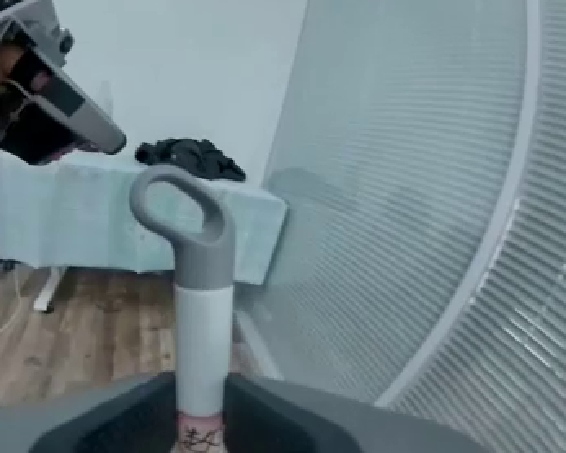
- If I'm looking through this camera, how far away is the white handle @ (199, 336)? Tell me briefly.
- Roughly 8.7 centimeters from the viewpoint.
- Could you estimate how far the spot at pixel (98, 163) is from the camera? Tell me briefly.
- 75.7 centimeters from the camera.
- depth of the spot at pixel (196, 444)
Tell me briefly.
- About 8.7 centimeters.
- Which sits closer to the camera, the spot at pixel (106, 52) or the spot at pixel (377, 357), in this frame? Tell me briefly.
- The spot at pixel (377, 357), I think.
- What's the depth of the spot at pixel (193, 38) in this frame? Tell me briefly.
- About 117.7 centimeters.
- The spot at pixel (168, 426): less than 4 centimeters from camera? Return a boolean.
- false
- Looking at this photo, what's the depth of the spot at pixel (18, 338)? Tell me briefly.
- Somewhere near 59.2 centimeters.
